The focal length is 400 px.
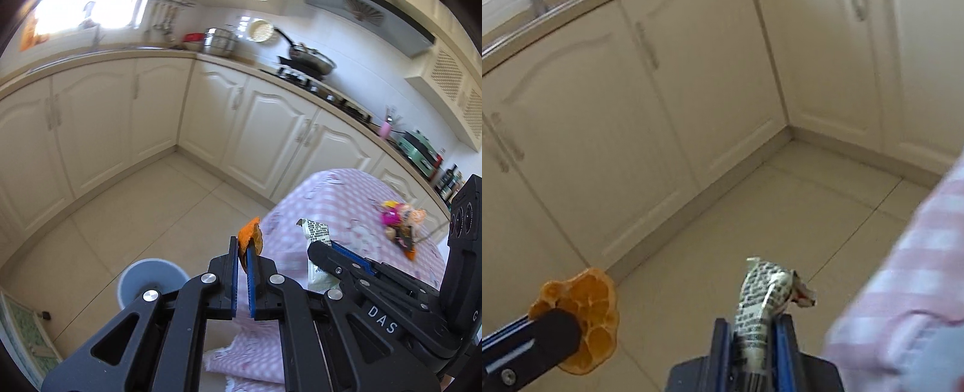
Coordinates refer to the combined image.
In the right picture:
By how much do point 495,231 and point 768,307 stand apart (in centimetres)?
99.1

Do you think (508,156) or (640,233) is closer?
(508,156)

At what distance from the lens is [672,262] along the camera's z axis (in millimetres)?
1229

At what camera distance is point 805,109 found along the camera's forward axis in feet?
4.443

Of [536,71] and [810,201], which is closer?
[536,71]

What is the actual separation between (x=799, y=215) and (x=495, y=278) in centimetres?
91.4

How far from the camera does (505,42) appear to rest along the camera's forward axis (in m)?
0.769

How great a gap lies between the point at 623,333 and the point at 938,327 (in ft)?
3.512

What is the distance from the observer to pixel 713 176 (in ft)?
4.386

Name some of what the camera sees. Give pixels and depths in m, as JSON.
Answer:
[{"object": "pale green wrapper", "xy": [761, 315], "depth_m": 0.120}]

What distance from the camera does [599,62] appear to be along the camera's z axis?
94.2 centimetres

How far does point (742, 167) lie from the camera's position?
1.411 metres

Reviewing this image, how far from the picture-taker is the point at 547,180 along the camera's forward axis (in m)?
0.960

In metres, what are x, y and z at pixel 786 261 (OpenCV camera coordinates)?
(0.176, 0.181, 1.093)

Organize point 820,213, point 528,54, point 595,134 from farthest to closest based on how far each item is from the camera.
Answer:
point 820,213
point 595,134
point 528,54

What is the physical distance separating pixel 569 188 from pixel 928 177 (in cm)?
103.6

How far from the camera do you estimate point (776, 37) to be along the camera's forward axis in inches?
48.48

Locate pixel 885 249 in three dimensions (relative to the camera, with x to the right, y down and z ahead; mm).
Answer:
(440, 141, 1015)
